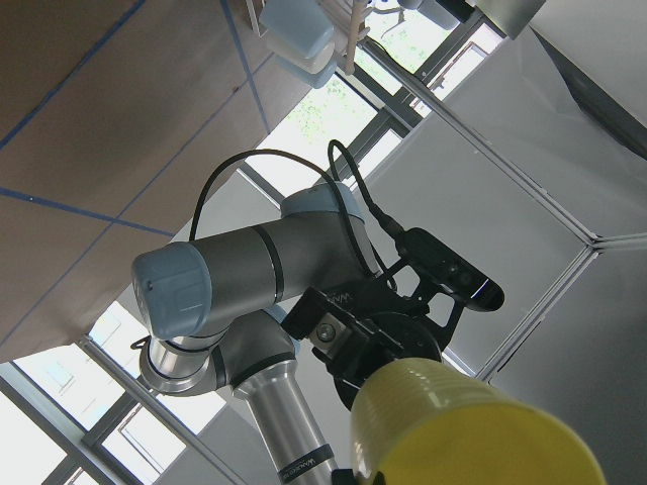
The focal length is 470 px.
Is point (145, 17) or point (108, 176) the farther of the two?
point (108, 176)

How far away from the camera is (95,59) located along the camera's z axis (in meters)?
0.559

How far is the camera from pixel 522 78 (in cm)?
281.7

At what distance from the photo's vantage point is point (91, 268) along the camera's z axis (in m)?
1.006

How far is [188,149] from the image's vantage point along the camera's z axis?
38.05 inches

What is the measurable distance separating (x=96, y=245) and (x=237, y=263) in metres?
0.656

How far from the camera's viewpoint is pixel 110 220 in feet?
3.007

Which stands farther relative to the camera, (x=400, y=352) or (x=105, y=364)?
(x=105, y=364)

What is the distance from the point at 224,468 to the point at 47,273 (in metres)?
0.729

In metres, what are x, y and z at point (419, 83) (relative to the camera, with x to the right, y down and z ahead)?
(0.269, -0.458, 1.330)

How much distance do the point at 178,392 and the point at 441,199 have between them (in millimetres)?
2263

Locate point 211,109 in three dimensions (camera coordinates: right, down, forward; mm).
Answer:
(-219, -266, 920)

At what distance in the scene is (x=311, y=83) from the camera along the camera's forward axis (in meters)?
0.785

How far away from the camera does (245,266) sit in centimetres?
40.8

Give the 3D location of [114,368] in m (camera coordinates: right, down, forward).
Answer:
(-0.568, 0.334, 1.275)

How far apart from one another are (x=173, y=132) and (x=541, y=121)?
2564mm

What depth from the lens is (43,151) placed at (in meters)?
0.604

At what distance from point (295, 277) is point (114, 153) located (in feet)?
1.556

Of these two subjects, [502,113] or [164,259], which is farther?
[502,113]

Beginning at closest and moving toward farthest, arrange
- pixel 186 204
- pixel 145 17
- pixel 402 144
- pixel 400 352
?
pixel 400 352 < pixel 145 17 < pixel 186 204 < pixel 402 144

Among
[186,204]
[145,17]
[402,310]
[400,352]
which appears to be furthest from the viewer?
[186,204]

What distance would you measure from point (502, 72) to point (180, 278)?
114.47 inches

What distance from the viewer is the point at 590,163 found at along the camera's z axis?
2.796 metres
